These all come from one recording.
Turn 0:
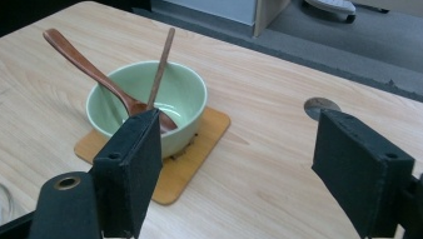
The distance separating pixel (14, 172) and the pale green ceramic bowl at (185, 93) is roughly 0.204 metres.
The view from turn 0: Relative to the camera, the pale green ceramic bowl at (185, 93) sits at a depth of 0.322 metres.
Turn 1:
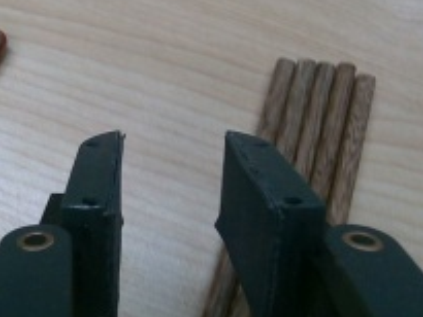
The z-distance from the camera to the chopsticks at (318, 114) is 0.163 metres.
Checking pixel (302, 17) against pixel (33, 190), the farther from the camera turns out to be pixel (302, 17).
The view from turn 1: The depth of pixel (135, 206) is 0.143 metres.
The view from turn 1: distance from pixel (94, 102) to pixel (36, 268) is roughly 0.107 metres
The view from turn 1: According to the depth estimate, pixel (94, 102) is 0.158 metres from the camera.
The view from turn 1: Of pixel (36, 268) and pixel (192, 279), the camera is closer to pixel (36, 268).
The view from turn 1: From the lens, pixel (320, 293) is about 0.074 metres away.
